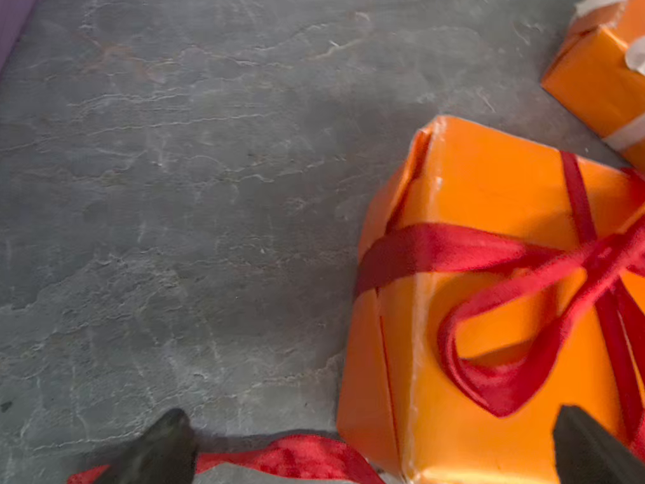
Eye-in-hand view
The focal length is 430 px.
**Question:** How far ahead of the fingertips is the red ribbon @ (293, 457), measured along the gripper's pointing direction? Report lengths in cm.
**Answer:** 8

**Question:** What's the lateral misalignment of the red ribbon @ (293, 457) relative to the jaws? Report lengths in cm. Use signs: + is right.
**Answer:** -4

**Question:** To aim straight at the red ribbon @ (293, 457), how far up or down in the gripper's own frame should the gripper travel? Report lengths in cm. Count down as positive.
**Answer:** 13

